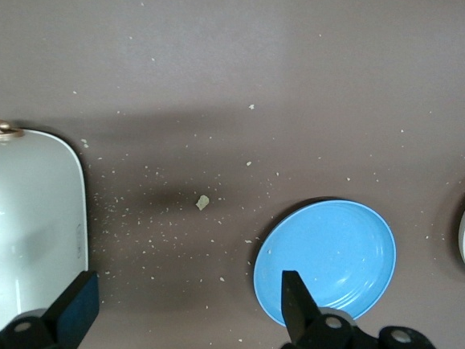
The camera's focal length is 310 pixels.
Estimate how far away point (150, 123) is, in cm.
36.0
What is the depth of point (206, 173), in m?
0.38
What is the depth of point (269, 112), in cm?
37.3
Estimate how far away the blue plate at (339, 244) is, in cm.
42.9
